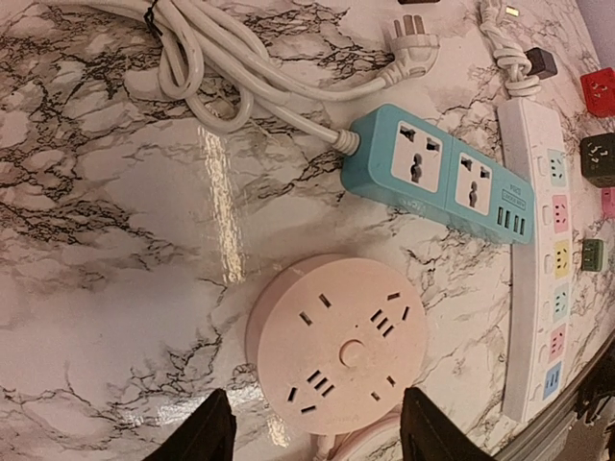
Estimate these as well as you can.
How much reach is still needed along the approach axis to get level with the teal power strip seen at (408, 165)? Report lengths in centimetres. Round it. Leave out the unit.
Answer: 11
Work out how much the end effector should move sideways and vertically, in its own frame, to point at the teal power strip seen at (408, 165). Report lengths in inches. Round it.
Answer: 2 to the right, 2 up
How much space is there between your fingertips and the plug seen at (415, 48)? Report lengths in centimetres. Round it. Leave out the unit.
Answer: 21
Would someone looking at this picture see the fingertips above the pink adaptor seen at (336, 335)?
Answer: no
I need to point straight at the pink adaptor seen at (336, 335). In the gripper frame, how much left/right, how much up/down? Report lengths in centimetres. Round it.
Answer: 1 to the right, 2 down
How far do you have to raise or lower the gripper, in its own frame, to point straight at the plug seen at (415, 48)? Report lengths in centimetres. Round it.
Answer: 12 up
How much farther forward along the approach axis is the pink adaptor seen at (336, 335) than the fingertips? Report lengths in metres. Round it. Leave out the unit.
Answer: 0.06
